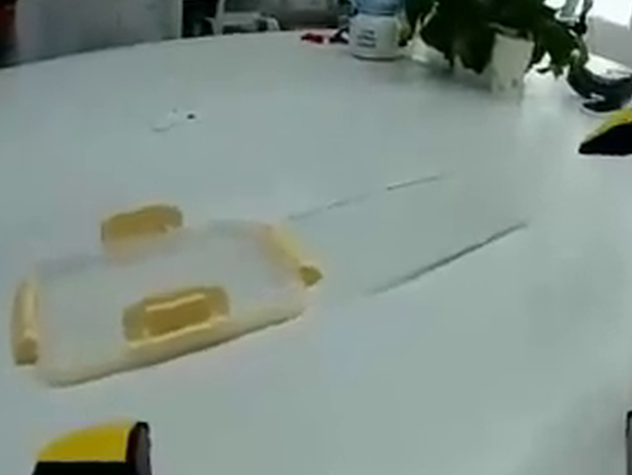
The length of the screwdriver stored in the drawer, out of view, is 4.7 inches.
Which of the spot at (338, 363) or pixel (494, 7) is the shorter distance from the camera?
the spot at (338, 363)

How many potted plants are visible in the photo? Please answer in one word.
One

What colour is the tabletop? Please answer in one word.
White

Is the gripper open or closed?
The gripper is open.

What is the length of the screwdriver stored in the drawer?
The screwdriver is 4.7 inches long.

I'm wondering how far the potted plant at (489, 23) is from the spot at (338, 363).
0.703 metres

